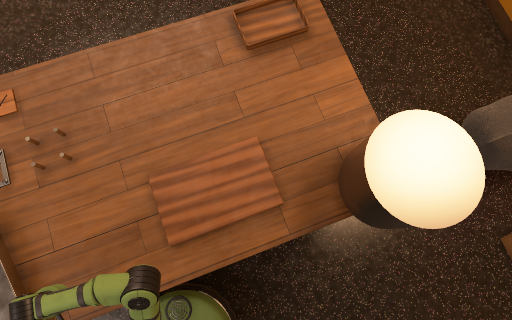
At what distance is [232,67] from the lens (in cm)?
133.1

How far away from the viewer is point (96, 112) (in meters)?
1.265

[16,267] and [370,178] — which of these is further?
[16,267]

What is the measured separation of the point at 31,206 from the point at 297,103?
41.78 inches

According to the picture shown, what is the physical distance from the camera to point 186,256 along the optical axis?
115.1 centimetres

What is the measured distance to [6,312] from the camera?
1.081 metres

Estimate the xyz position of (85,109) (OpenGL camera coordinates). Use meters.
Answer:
(-0.664, 0.197, -1.266)

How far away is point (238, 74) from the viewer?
52.13 inches

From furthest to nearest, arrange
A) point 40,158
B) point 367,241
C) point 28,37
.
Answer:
point 28,37
point 367,241
point 40,158

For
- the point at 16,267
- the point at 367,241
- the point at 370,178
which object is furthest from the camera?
the point at 367,241

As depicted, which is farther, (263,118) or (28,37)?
(28,37)

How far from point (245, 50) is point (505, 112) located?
1.529 meters

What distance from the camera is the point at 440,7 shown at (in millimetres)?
2446

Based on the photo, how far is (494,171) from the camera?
215.7cm

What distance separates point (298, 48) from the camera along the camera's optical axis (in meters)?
1.362

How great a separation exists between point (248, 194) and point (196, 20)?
77.3 centimetres

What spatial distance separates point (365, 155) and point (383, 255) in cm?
130.2

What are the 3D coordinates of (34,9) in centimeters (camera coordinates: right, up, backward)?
(-158.1, 107.4, -232.0)

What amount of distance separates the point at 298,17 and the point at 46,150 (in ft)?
3.739

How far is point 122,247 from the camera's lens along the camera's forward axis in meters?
1.150

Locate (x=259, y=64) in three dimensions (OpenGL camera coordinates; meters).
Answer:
(0.014, 0.393, -1.338)

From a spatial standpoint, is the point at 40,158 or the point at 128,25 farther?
the point at 128,25

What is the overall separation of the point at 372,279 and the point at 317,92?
127.5 centimetres
